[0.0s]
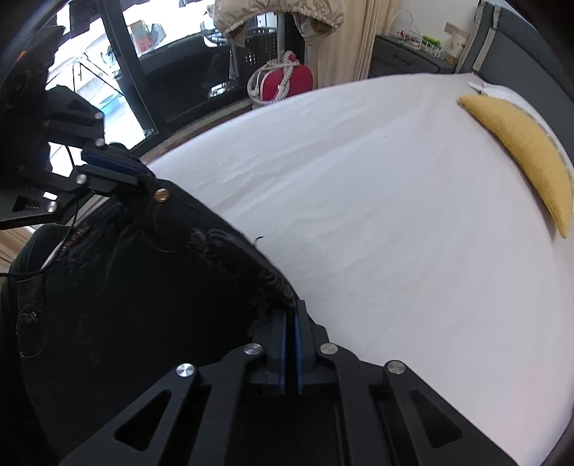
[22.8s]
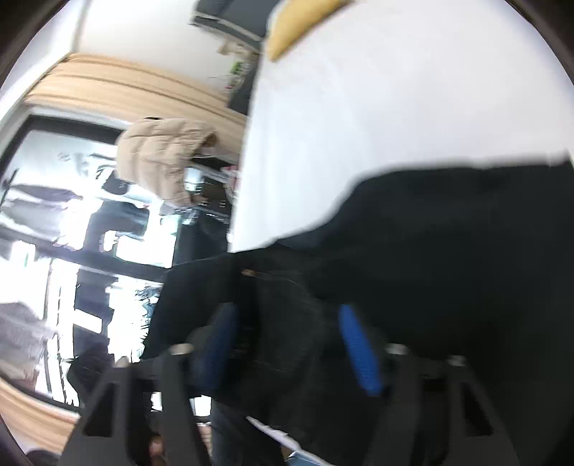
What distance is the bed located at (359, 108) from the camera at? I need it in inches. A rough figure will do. 10 in
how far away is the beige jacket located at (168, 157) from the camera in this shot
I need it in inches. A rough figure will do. 42 in
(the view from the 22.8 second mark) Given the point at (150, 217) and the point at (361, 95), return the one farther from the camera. The point at (150, 217)
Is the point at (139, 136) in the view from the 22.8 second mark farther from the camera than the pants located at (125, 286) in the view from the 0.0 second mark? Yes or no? Yes
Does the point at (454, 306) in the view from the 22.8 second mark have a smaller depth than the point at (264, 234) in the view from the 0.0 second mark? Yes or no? Yes
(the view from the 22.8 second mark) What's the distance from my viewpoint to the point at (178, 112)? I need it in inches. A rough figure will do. 52 in
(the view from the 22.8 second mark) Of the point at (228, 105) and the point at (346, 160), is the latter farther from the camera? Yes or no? No
